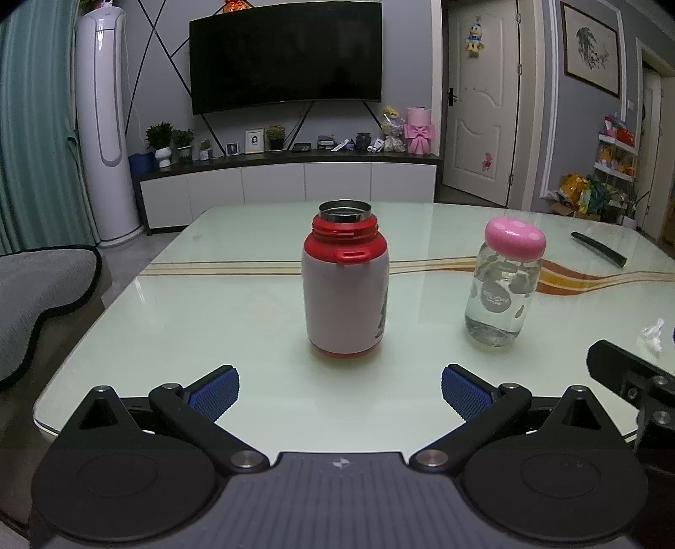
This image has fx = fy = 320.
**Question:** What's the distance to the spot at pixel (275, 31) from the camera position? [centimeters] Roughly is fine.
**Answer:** ~136 centimetres

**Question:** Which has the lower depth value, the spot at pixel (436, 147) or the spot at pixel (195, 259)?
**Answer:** the spot at pixel (195, 259)

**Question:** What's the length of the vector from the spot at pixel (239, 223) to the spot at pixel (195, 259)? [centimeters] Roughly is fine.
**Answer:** ~17 centimetres

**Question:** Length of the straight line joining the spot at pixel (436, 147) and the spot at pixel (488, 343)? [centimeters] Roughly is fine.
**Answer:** ~186 centimetres

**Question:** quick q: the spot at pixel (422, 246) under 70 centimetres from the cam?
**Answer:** yes

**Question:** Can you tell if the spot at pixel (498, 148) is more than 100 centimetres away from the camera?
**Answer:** yes

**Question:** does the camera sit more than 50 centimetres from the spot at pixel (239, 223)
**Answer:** yes

